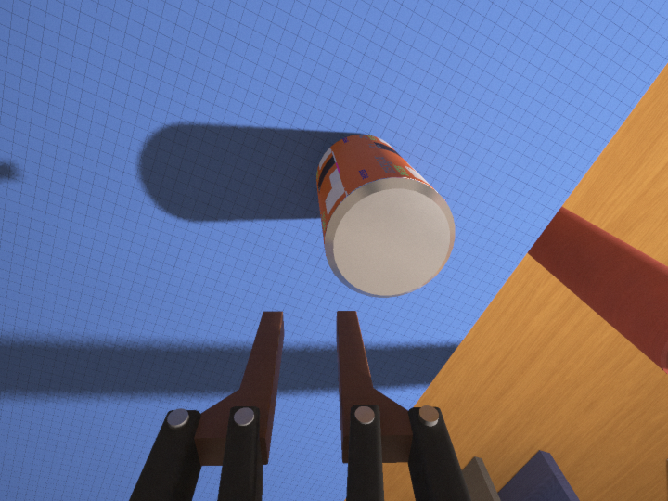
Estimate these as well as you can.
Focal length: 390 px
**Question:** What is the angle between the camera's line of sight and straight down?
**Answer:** about 27 degrees

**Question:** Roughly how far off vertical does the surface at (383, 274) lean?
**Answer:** about 90 degrees

